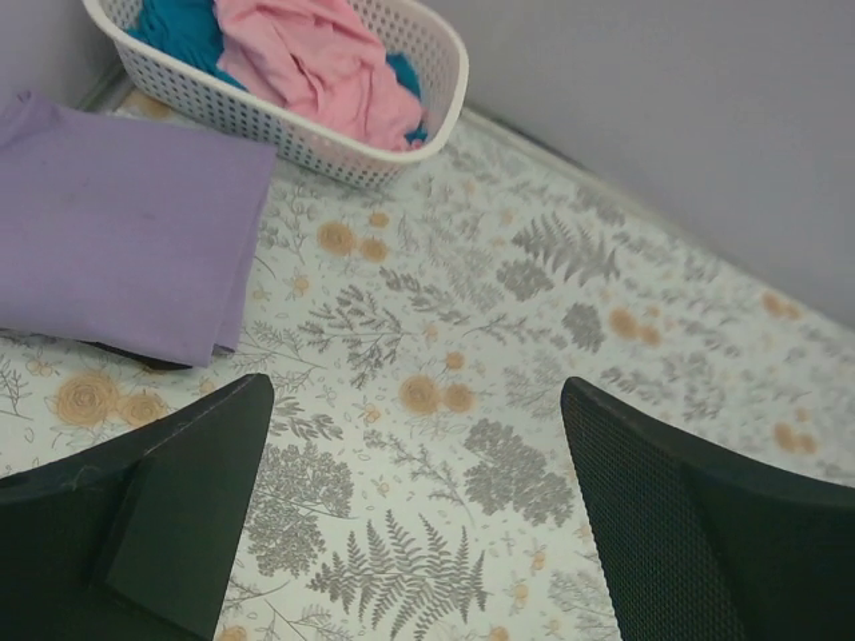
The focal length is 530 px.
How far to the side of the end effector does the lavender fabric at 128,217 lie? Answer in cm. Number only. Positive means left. +23.7
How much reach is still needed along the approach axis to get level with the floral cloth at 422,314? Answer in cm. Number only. 27.3
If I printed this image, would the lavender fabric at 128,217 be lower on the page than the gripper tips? no
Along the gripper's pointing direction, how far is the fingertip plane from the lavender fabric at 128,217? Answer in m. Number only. 0.258
